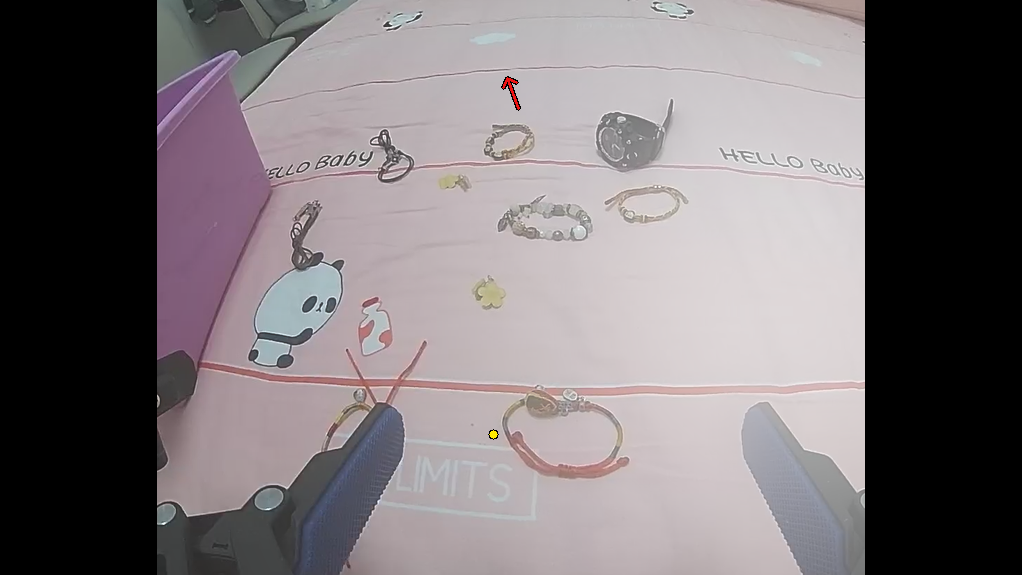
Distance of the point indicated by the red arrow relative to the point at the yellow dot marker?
Somewhere around 49 centimeters.
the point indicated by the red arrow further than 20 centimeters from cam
Yes.
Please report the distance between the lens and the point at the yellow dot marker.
Estimated at 26 centimeters.
